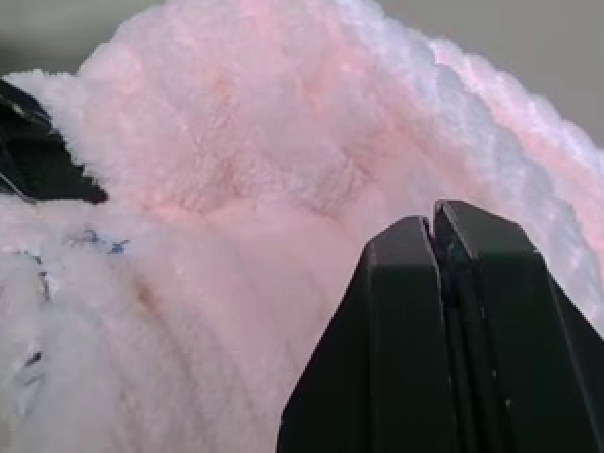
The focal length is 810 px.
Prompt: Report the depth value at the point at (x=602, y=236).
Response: around 15.0 centimetres

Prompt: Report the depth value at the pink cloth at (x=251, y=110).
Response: around 16.4 centimetres

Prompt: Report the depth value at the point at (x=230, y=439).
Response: around 11.2 centimetres

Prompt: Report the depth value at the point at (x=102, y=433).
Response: around 10.5 centimetres

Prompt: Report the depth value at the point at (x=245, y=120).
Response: around 16.4 centimetres

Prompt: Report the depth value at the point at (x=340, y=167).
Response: around 16.0 centimetres

